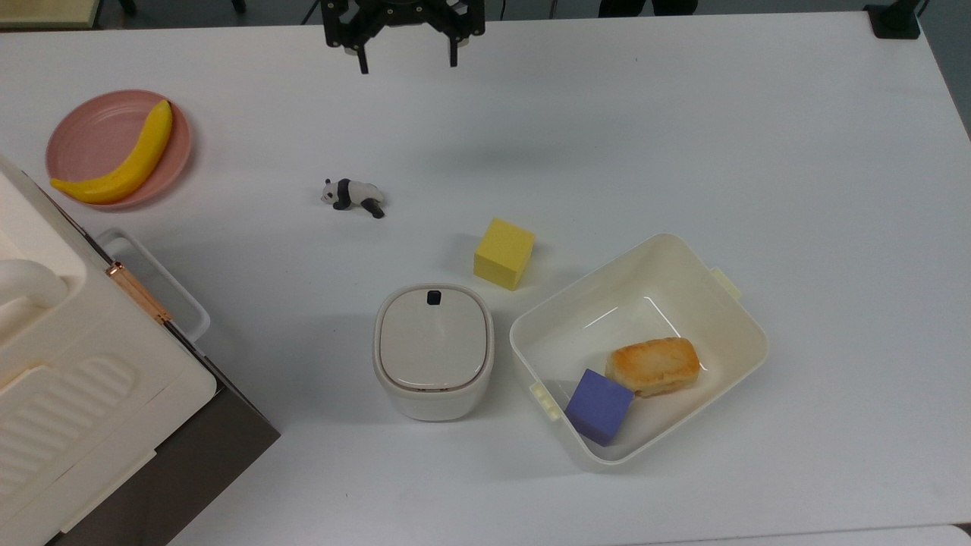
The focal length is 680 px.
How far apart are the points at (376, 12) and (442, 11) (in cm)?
6.4
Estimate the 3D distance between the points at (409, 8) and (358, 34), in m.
0.055
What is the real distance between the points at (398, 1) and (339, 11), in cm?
6.7
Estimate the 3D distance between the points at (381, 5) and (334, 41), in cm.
6.2
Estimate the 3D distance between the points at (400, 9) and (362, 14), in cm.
4.3
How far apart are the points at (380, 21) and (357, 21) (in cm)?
4.1
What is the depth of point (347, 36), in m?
0.626
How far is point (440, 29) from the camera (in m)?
0.619
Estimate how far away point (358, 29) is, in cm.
61.9
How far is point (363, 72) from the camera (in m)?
0.670
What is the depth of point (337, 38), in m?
0.618
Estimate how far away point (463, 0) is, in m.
0.601
